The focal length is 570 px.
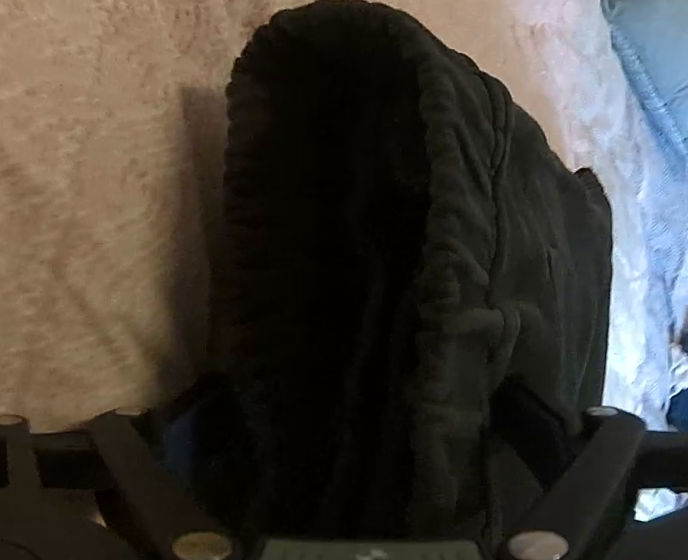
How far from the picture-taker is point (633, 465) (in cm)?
8.1

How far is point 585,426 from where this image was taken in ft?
0.313

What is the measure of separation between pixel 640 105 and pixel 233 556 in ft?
3.197

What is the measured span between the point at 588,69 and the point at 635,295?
28.0 cm

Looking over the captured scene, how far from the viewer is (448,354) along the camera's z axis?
0.101m

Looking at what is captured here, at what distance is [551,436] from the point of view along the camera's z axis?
97 mm

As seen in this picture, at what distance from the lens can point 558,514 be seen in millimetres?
68

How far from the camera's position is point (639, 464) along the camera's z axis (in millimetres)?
83

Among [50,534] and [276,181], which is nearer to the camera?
[50,534]

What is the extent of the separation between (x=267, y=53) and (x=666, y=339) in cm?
93.9

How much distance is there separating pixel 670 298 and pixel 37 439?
1.053m

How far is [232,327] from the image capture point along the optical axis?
120mm

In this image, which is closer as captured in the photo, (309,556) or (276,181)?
(309,556)

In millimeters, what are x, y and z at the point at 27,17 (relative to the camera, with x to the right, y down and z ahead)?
(-65, -51, 93)

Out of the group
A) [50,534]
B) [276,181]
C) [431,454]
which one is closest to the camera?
[50,534]

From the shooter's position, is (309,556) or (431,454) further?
(431,454)

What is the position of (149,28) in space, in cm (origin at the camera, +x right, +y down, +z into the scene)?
(-4.7, -5.9, 12.1)

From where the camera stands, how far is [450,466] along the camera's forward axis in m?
0.099

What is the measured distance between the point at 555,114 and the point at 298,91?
41.6 centimetres

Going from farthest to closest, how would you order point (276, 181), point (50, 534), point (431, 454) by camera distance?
point (276, 181) > point (431, 454) > point (50, 534)

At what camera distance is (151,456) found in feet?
0.277

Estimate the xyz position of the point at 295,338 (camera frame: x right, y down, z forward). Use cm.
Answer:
(-1.1, 1.3, 12.3)

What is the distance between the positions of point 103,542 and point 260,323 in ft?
0.217
